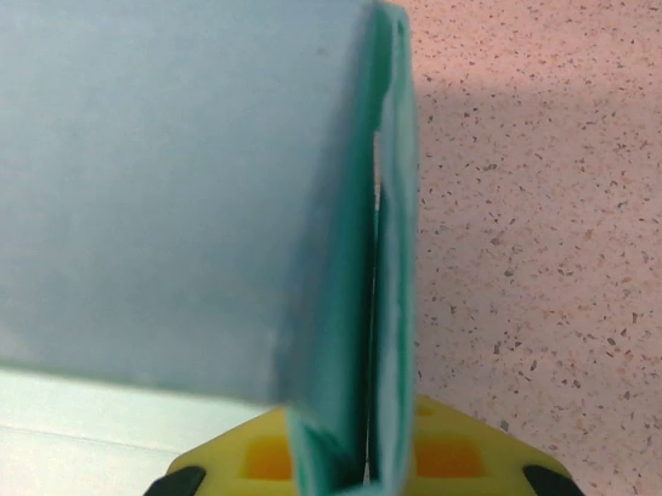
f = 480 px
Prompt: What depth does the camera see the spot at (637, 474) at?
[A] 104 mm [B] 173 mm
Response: B

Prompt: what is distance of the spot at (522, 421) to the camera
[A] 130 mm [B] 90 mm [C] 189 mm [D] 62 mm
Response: C

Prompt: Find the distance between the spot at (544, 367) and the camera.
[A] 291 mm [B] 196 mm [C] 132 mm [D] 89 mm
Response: B

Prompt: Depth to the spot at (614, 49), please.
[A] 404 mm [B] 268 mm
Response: B

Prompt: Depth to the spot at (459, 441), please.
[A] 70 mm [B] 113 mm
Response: A

